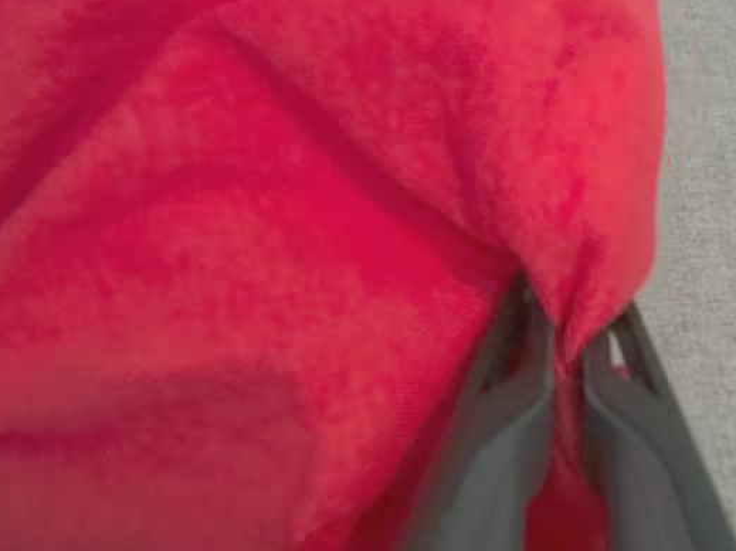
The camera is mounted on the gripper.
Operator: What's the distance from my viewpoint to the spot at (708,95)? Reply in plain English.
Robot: Measured from the camera, the spot at (708,95) is 17.7 cm away.
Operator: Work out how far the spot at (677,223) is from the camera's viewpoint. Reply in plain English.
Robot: The spot at (677,223) sits 16.3 cm from the camera.
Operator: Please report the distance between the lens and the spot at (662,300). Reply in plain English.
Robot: The distance from the camera to the spot at (662,300) is 15.5 cm.
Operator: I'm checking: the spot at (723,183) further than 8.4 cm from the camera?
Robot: Yep
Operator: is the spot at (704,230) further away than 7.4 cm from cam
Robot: Yep
